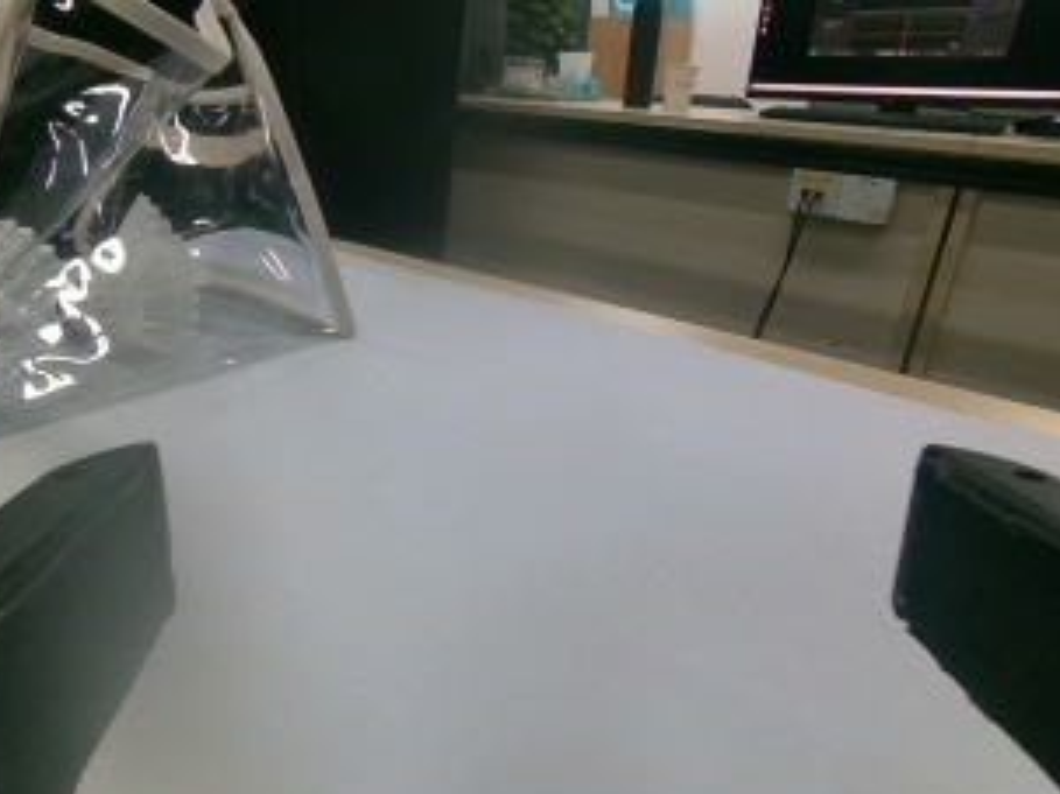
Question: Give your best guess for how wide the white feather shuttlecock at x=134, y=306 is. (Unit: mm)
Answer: My estimate is 63 millimetres.

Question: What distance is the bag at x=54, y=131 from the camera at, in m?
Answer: Roughly 0.323 metres from the viewpoint.

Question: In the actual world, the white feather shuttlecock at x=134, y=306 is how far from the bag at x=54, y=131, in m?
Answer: Around 0.088 metres, point to point.

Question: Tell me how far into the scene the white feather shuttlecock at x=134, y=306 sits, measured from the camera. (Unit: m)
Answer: Somewhere near 0.379 metres.

